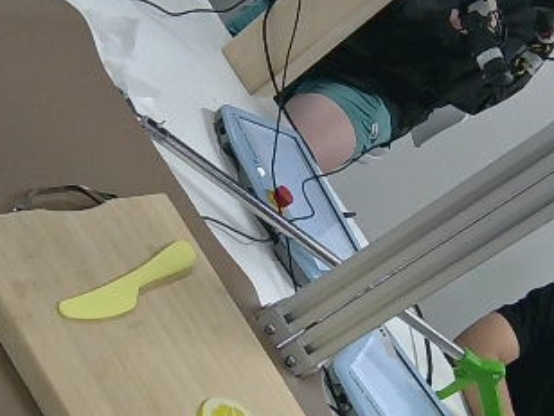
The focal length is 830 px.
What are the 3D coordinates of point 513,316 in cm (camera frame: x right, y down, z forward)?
(43.1, 19.6, 149.5)

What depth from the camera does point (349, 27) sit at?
4.512 ft

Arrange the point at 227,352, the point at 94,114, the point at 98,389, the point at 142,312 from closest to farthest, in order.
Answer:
the point at 98,389 → the point at 142,312 → the point at 227,352 → the point at 94,114

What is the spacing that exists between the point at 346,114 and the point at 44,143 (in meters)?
1.035

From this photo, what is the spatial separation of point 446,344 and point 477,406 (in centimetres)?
22.5

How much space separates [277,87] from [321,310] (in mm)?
753

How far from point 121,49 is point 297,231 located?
1.005 ft

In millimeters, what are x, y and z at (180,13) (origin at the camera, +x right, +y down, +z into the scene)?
(-150, -302, 1325)

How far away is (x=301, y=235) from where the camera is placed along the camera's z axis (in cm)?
106.1

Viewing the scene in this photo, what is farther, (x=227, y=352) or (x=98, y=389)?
(x=227, y=352)

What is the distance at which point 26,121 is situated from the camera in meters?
0.634

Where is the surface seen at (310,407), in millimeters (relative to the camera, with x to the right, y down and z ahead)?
(28, 171, 700)

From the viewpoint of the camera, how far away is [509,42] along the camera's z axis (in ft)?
4.153

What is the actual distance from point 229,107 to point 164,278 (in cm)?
61.2

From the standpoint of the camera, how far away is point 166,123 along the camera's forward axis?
1070 millimetres

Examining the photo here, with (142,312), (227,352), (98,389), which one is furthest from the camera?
(227,352)

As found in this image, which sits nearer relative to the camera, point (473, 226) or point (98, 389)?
point (98, 389)

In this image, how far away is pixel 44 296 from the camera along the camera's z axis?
0.506 m

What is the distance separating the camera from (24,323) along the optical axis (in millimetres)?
478

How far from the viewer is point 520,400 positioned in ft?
5.057

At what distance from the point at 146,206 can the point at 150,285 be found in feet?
0.286

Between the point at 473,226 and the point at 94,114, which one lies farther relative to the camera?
the point at 94,114

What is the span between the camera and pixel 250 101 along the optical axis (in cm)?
136.5
